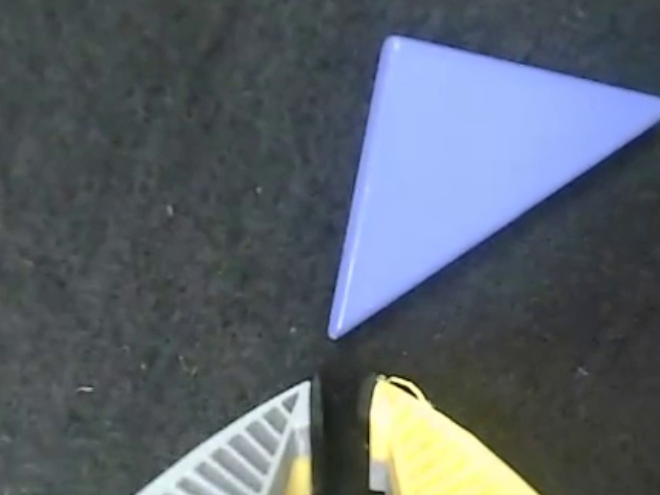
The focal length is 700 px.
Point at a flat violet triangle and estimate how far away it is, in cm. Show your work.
Location: (473, 171)
Opposite edges: (383, 44), (505, 225)
Apparent size = √((505 − 383)² + (225 − 44)²) = 218 px
Real size ≈ 3.5 cm
Depth = focal length × real size / apparent size = 700 × 3.5 / 218 = 11.2 cm
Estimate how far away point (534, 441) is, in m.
0.129
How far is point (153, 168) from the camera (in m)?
0.115
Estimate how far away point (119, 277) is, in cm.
11.8
